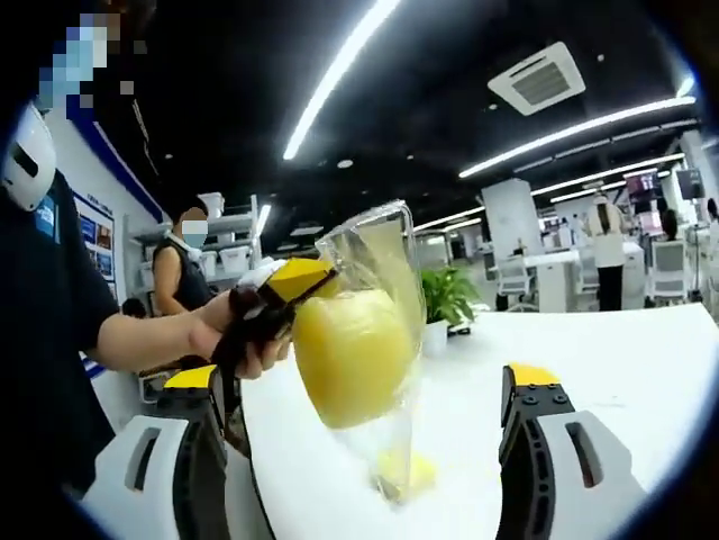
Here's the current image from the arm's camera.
depth from camera for the potted green plant @ <445, 307>
about 0.72 m
Give me the range from the camera to the point at <510, 300>.
about 3.12 m
need distance the potted green plant @ <445, 307> to the point at <288, 138>
about 2.78 m
In terms of distance to the camera, which is greater: the point at <365, 138> or the point at <467, 259>?
the point at <467, 259>
Find the distance between the point at <272, 442> and the point at <510, 300>.
about 3.70 m
